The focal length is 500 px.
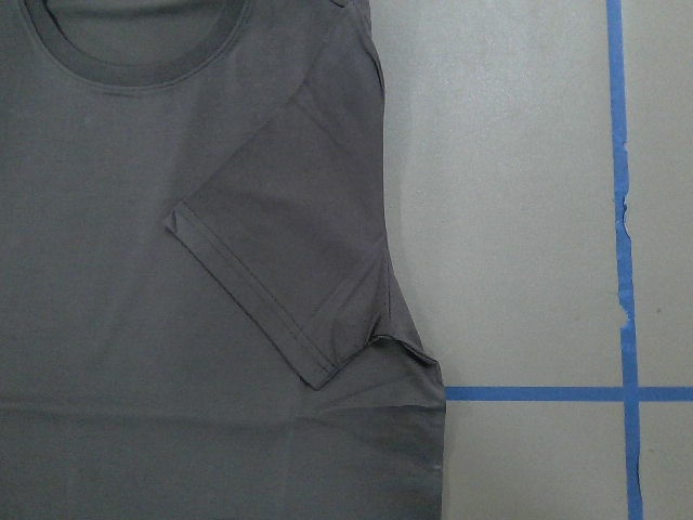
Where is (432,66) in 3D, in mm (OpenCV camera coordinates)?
(63, -144, 375)

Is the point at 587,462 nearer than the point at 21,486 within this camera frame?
Yes

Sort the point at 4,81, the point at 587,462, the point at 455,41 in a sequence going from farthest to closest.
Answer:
the point at 4,81, the point at 455,41, the point at 587,462

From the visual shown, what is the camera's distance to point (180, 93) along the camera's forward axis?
39.3 centimetres

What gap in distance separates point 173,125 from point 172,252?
0.330 ft

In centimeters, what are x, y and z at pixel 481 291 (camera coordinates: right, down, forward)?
(9.6, 2.4, 36.1)

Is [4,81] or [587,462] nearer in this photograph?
[587,462]

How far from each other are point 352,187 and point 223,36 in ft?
0.52

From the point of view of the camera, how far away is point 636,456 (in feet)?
1.12

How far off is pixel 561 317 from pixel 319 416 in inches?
7.32

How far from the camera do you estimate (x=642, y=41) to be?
0.36 meters

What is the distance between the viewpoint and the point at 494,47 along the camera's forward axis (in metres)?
0.37

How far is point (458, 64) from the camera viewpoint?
0.37 m

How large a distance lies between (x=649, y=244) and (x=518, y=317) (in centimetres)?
10.4

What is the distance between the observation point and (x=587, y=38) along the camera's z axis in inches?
14.35

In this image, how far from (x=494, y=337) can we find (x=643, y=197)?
144 mm

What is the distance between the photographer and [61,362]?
386 millimetres

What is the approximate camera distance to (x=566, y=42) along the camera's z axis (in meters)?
0.37

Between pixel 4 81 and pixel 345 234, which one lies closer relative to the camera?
pixel 345 234

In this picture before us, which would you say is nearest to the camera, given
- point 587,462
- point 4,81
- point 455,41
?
point 587,462

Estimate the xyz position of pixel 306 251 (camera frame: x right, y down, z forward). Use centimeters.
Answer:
(-3.0, -0.5, 37.3)

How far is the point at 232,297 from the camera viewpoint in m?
0.38

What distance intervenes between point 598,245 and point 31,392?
0.44m
